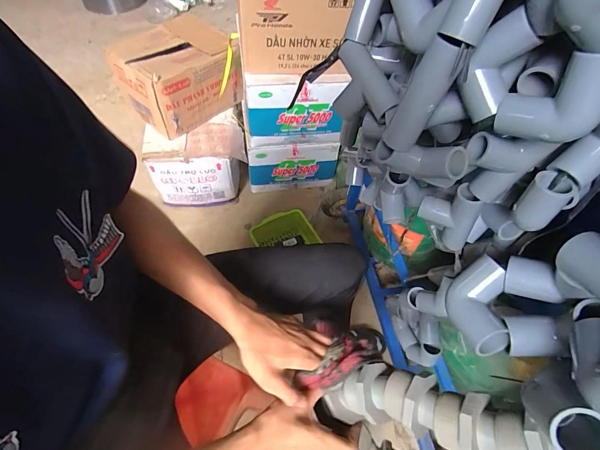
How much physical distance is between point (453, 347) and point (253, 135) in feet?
2.846

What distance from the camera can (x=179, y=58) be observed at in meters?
1.054

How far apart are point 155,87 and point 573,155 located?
1.054 metres

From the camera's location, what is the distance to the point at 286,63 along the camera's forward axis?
3.232 ft

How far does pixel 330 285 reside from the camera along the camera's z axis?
0.575 meters

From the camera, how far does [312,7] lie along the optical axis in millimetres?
851

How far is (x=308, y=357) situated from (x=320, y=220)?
2.987 feet

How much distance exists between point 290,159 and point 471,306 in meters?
0.968

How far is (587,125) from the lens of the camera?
205mm

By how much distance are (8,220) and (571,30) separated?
15.15 inches

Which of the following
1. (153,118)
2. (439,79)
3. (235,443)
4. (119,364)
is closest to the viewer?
(439,79)

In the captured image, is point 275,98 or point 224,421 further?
point 275,98

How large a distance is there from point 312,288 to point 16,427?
1.302 feet

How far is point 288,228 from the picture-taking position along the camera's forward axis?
1.232 m

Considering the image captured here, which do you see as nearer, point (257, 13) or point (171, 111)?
point (257, 13)

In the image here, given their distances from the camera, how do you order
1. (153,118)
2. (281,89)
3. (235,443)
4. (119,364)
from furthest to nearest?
(153,118) → (281,89) → (235,443) → (119,364)

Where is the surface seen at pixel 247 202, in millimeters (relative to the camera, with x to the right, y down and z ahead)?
(-217, -92, 1327)

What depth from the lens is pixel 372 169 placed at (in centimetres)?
45.9

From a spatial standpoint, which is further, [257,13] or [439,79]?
[257,13]

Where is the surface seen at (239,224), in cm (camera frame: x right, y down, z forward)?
(-24.3, -0.3, 128.6)

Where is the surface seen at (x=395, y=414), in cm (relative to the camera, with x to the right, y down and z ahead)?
(11.5, 22.8, 38.9)

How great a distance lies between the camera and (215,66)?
3.544 ft

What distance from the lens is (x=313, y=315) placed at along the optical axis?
2.213 feet
